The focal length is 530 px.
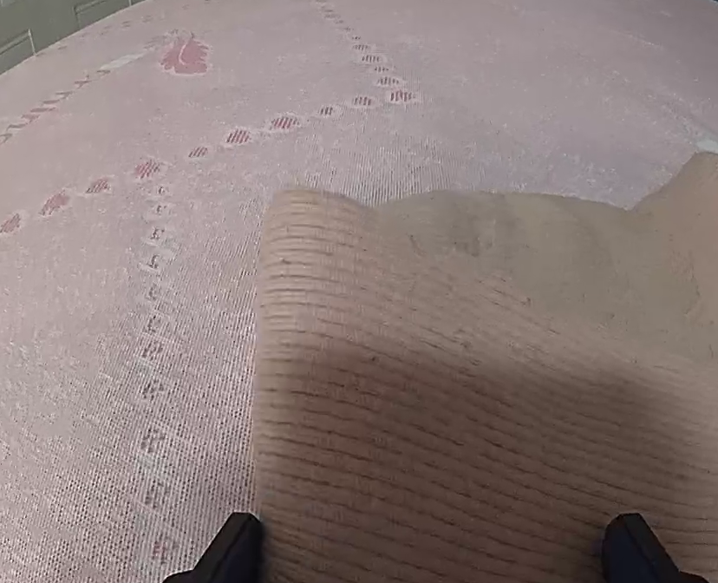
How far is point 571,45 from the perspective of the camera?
402 millimetres

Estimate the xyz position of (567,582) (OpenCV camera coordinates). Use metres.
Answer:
(0.042, 0.059, 0.091)

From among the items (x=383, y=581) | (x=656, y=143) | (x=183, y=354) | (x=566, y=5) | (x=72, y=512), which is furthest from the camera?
(x=566, y=5)

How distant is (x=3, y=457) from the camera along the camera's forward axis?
0.13 m

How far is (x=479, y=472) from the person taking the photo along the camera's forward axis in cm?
10.5

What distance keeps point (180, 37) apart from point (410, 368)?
0.44 metres

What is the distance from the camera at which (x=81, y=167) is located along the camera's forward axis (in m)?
0.26

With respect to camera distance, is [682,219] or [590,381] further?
[682,219]

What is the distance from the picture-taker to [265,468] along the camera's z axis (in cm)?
11.0

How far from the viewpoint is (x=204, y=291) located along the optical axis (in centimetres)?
17.9

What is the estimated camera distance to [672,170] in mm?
247

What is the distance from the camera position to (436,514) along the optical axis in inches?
3.92

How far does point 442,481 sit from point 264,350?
0.05 m

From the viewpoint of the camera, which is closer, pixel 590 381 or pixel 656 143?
pixel 590 381

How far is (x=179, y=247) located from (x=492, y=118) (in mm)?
177

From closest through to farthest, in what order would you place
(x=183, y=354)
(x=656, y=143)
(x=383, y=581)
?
(x=383, y=581) < (x=183, y=354) < (x=656, y=143)

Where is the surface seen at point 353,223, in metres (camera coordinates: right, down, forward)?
(-0.002, -0.018, 0.139)

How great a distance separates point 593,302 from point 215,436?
4.73 inches

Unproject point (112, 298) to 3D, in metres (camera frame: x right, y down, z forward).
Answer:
(-0.089, -0.001, 0.179)

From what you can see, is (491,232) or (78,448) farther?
(491,232)

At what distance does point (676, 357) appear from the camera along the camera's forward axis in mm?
136

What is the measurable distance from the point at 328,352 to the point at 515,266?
0.08 meters

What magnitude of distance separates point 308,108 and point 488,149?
102 millimetres
